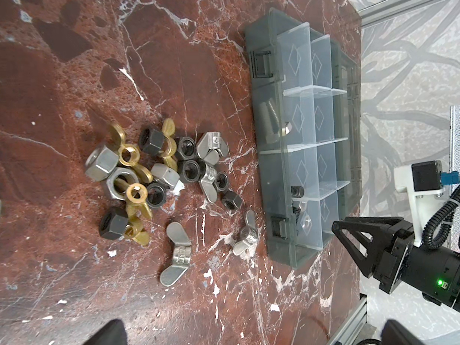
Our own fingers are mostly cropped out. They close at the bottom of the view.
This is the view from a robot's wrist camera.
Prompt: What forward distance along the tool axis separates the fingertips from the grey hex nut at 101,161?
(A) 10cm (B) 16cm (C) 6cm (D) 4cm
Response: (A) 10cm

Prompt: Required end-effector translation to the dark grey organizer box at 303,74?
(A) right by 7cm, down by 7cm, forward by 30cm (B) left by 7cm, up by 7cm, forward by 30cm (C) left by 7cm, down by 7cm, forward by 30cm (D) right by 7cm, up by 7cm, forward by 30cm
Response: (D) right by 7cm, up by 7cm, forward by 30cm

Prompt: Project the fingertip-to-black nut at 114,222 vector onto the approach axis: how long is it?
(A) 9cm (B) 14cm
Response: (A) 9cm

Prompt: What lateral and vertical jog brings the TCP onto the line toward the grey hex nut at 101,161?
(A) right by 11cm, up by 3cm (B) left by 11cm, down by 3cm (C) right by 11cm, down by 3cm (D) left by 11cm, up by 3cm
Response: (D) left by 11cm, up by 3cm

